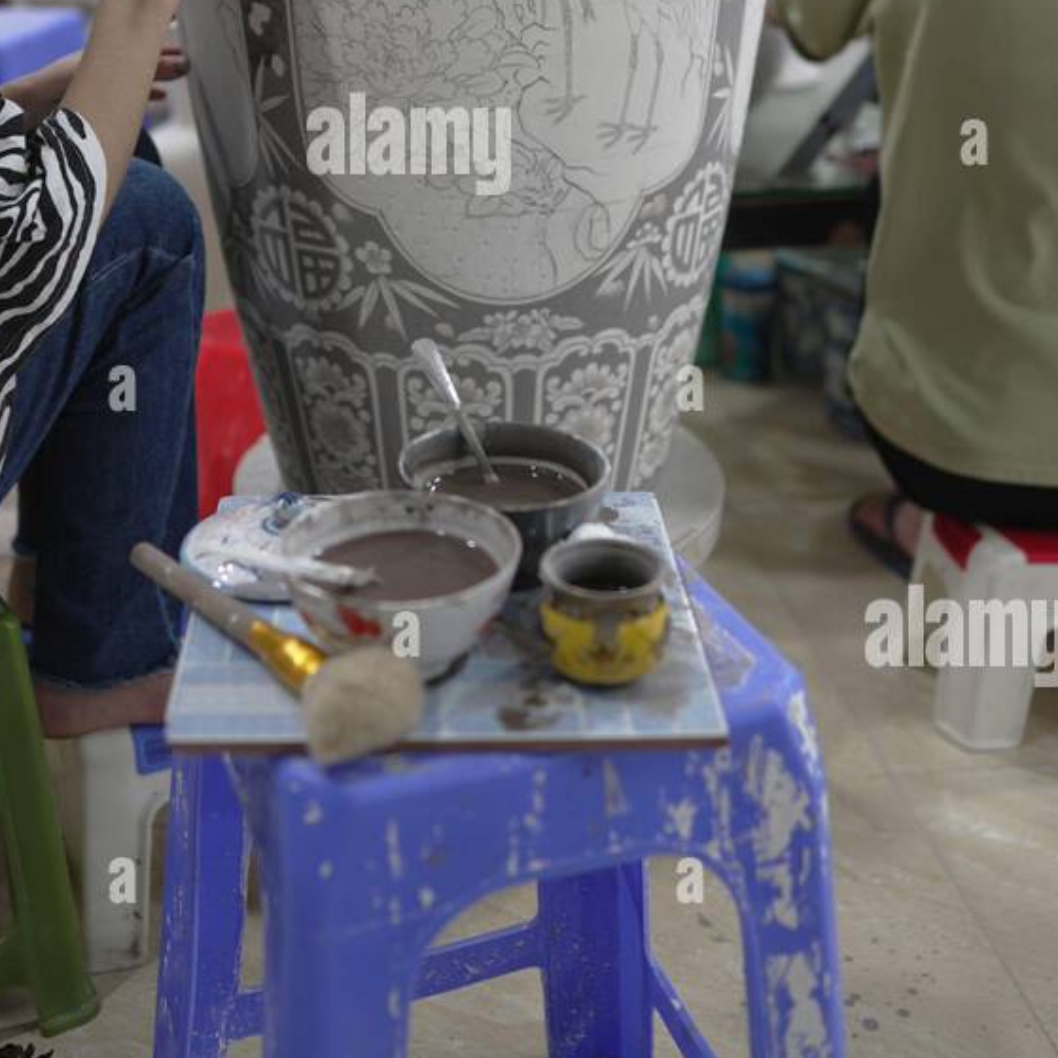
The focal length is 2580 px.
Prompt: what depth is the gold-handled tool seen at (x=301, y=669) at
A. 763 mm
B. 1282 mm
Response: B.

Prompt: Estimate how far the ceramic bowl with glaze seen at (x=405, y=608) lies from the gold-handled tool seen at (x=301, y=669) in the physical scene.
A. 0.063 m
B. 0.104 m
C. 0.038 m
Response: A.

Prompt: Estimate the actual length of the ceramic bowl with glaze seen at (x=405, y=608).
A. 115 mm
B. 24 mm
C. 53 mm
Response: A.

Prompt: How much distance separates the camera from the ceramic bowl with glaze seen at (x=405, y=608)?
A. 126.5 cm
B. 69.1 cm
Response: A.

